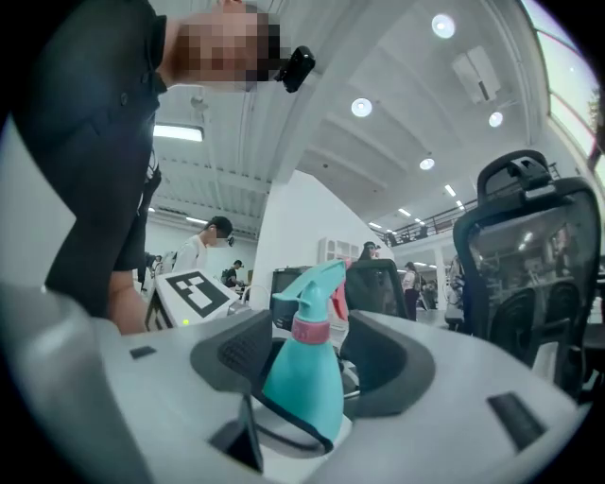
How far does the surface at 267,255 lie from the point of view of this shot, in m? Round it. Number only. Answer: 1.8
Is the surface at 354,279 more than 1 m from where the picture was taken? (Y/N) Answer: N.
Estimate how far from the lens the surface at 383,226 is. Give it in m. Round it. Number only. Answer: 6.0
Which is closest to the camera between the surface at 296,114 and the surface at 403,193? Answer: surface at 296,114
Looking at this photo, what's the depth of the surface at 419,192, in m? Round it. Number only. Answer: 4.3
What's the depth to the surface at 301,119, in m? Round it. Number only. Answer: 1.2
